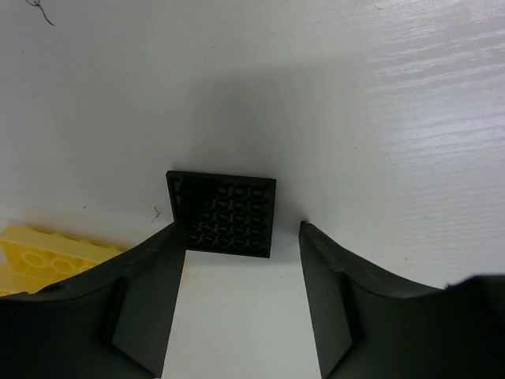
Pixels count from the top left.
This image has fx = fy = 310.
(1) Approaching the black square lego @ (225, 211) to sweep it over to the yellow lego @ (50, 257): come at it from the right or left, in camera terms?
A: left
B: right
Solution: B
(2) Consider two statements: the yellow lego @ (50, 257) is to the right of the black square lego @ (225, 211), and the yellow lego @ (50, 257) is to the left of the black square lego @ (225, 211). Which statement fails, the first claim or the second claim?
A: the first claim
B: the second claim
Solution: A
